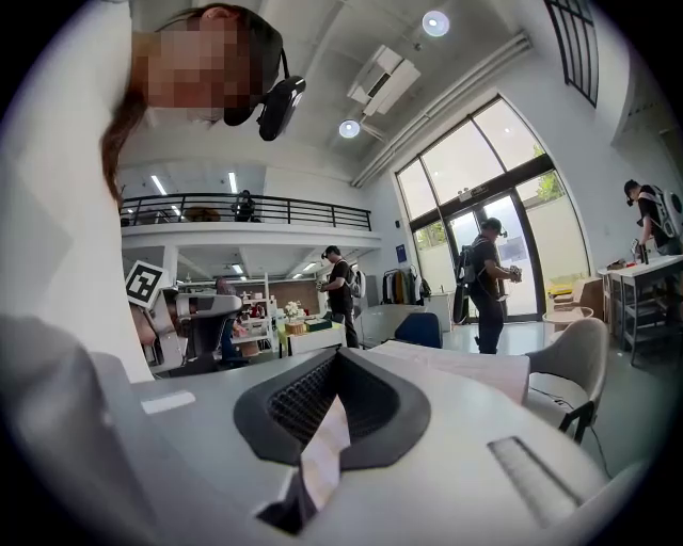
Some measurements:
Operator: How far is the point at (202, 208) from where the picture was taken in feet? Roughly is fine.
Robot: 10
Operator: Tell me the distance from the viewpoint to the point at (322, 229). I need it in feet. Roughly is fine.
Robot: 13
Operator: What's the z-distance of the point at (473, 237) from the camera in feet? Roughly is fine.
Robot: 9
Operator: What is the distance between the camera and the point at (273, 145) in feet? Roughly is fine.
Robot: 13
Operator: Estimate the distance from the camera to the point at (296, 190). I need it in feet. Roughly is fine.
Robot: 14
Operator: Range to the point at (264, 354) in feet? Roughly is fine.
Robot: 11
